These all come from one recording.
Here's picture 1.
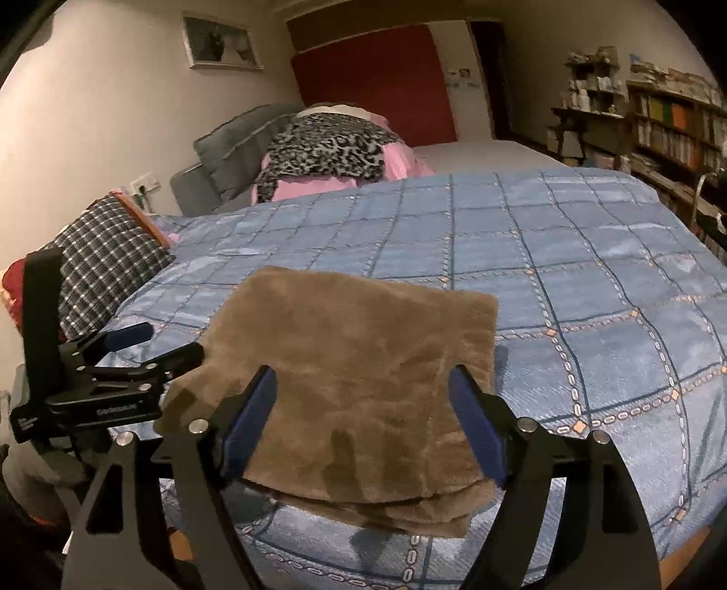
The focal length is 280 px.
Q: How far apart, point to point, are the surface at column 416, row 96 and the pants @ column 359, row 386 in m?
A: 3.67 meters
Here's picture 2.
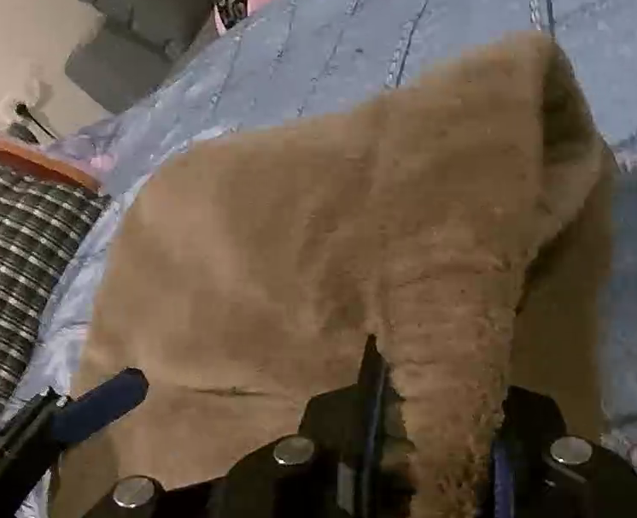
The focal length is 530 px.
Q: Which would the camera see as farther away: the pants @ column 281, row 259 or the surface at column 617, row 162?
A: the surface at column 617, row 162
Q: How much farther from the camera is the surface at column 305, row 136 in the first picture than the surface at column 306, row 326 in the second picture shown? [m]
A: 1.07 meters
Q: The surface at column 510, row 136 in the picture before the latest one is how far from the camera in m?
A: 3.44 meters
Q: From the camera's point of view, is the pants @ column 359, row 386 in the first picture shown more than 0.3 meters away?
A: no
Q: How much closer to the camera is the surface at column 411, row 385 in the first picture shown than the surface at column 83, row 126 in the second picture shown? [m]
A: 1.28 meters
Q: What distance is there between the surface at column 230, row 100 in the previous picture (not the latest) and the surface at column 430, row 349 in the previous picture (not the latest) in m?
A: 2.44 meters
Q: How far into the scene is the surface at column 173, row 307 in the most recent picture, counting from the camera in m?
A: 0.21 meters
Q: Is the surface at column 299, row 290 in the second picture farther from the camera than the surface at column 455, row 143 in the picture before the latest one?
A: no
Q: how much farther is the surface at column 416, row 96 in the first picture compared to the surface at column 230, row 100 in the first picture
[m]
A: 1.09 meters
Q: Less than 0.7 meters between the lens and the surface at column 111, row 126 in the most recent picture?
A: no
